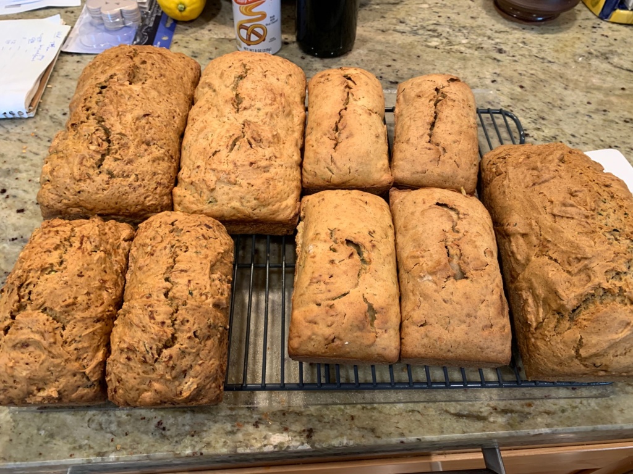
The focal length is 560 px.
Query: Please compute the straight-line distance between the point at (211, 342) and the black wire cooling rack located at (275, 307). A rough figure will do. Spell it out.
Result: ten centimetres
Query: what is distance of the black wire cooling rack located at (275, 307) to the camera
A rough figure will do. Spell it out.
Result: forty-nine centimetres
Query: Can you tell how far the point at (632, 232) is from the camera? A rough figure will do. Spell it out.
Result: forty-three centimetres
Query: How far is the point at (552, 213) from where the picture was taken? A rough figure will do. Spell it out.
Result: forty-four centimetres
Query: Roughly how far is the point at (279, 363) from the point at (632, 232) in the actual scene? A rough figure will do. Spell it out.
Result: thirty centimetres
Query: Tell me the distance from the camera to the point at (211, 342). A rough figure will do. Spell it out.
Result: forty centimetres
